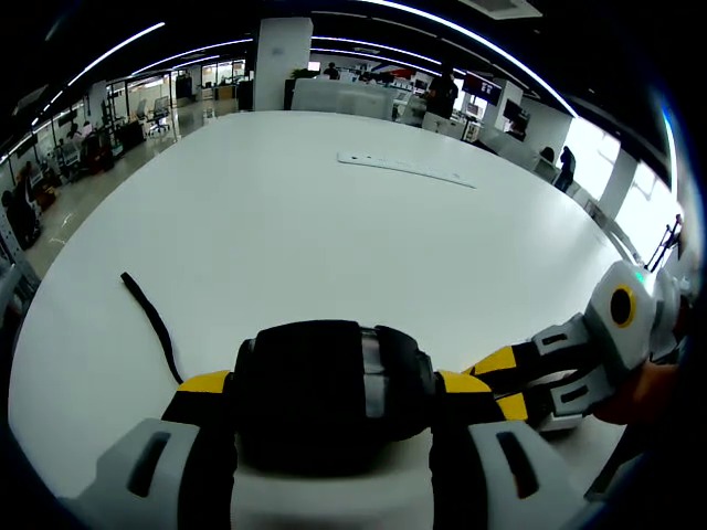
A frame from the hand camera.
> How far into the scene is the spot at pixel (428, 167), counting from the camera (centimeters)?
44.6 centimeters.
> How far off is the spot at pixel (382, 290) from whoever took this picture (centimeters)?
19.4 centimeters.
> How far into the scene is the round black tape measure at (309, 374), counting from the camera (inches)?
2.5 inches.
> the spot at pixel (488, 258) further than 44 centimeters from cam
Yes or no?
No.
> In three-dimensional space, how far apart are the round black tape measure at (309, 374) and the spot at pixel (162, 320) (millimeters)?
155 millimeters.
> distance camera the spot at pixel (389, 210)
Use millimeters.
287 millimeters.
